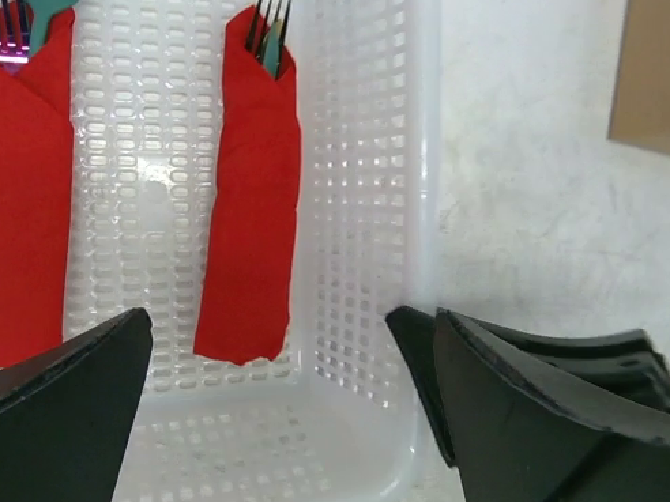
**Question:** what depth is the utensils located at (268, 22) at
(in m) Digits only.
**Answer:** 0.338

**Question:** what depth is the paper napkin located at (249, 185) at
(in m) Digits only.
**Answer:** 0.312

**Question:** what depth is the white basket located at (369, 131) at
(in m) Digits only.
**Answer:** 0.298

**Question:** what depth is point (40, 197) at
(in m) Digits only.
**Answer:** 0.276

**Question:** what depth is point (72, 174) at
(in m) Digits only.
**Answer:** 0.307

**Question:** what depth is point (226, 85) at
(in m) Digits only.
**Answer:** 0.314

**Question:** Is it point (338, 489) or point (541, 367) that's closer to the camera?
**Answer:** point (541, 367)

